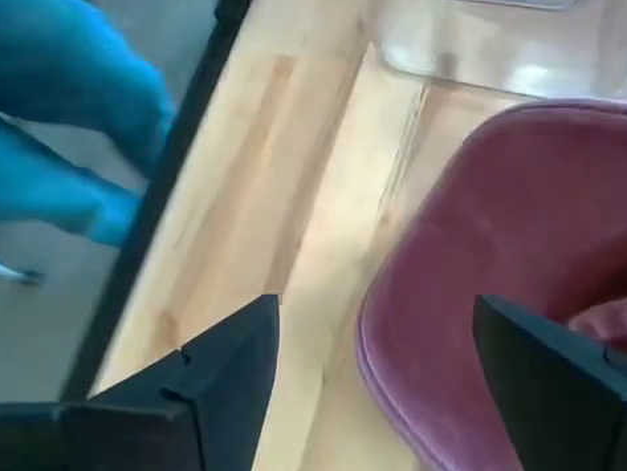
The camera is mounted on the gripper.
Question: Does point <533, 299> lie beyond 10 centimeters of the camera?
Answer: Yes

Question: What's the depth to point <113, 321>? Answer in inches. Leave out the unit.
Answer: 10.4

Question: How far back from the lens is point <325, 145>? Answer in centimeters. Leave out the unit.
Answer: 25.3

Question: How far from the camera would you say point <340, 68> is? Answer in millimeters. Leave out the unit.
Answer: 266

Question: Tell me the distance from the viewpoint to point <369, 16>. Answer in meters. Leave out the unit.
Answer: 0.270

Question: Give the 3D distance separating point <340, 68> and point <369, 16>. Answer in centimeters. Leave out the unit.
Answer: 4.0

